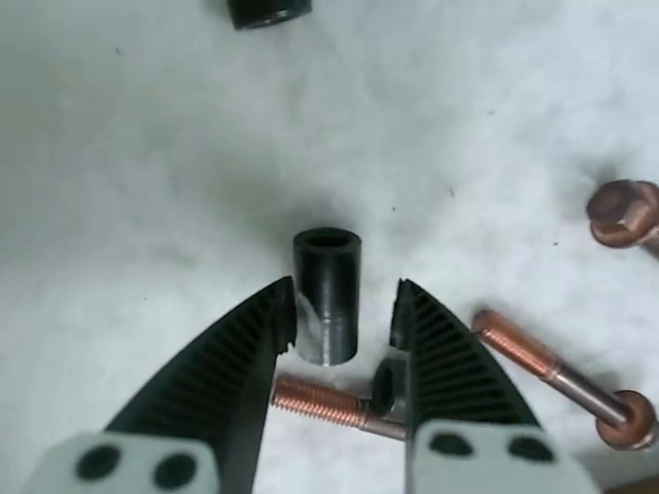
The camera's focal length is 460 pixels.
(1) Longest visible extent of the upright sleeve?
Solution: The object referred to as the upright sleeve is roughly 1.6 in long.
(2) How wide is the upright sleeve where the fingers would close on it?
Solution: To fit around the upright sleeve, the fingers should spread 0.7 in.
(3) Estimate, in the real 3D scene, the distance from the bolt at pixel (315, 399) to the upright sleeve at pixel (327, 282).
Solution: In the real scene, the bolt and the upright sleeve are separated by 2.0 in, point to point.
